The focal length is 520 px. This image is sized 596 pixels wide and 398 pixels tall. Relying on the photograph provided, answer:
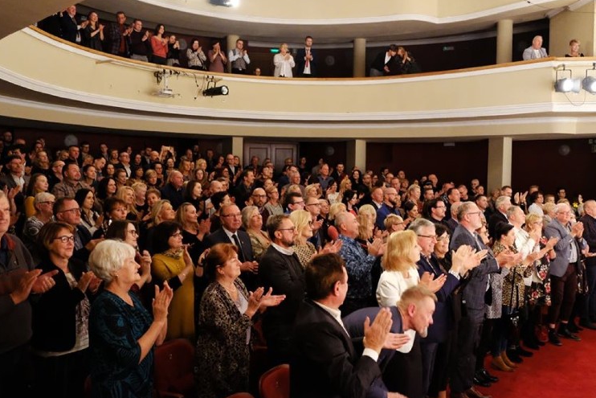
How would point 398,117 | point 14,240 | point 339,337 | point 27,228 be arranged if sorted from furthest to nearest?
point 398,117 → point 27,228 → point 14,240 → point 339,337

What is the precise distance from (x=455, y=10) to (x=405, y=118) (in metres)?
2.74

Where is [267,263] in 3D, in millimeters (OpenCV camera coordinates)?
(-186, 397, 3248)

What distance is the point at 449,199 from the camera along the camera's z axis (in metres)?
7.29

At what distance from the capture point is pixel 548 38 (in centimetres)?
1155

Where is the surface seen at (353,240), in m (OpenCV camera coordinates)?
(0.41, 0.30, 3.90)

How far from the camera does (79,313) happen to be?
2.79 metres

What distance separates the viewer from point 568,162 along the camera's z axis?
37.6 ft

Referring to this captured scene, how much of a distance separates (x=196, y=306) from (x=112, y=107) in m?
6.92

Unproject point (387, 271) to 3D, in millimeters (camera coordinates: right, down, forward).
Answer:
(530, 428, 3099)

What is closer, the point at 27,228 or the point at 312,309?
the point at 312,309

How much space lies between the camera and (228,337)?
8.79 feet

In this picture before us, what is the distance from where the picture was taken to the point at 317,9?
11.9m

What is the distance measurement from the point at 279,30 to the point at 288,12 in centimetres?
63

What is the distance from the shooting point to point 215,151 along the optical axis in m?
12.9

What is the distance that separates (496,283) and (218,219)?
237 centimetres

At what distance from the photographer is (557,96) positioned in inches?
353

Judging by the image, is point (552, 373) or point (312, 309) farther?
point (552, 373)

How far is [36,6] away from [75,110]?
6.12m

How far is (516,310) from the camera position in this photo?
4.49 meters

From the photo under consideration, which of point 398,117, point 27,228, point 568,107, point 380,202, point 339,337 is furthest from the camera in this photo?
point 398,117

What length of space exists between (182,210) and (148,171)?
3.13 meters

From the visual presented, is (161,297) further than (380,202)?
No
